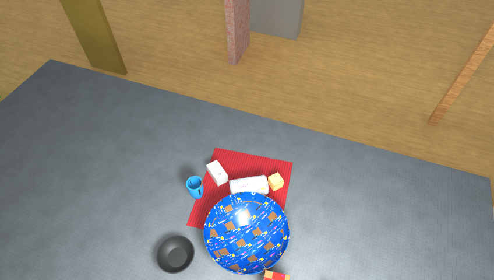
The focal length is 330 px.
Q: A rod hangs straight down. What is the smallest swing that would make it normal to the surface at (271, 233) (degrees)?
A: 38
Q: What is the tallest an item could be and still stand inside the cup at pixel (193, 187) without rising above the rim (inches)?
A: 2.9
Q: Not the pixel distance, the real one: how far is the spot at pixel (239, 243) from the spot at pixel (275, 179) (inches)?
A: 9.3
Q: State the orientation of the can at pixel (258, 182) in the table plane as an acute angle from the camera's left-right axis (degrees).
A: 10
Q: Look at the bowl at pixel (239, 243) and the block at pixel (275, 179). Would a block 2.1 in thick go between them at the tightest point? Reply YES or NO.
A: YES
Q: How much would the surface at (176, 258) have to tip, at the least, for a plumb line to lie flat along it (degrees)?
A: 90
